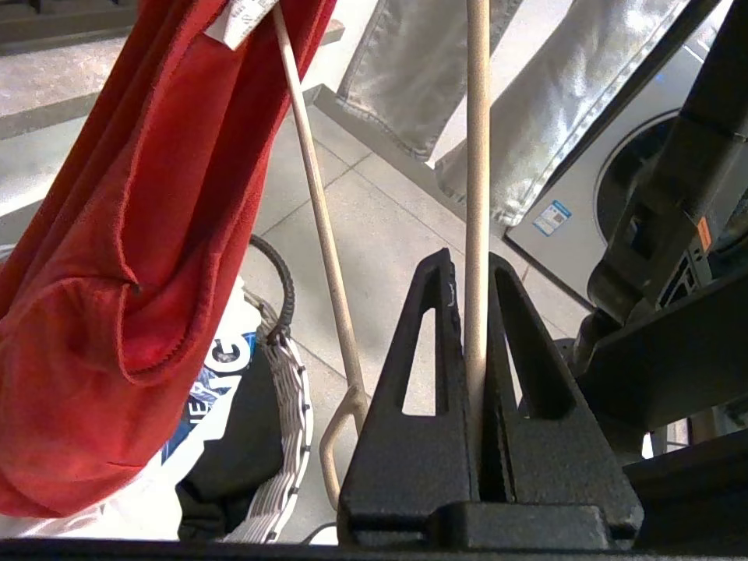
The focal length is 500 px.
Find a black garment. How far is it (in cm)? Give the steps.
Location: (239, 462)
Edges: (220, 439), (277, 472)
Size in the image = sqrt((277 - 220)^2 + (472 - 439)^2) = 66 px
Actual size ≈ 6.7 cm
Depth = focal length * actual size / size in the image = 500 * 6.7 / 66 = 50.8 cm
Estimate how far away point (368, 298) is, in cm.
114.4
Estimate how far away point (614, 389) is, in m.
0.22
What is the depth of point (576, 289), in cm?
160.1
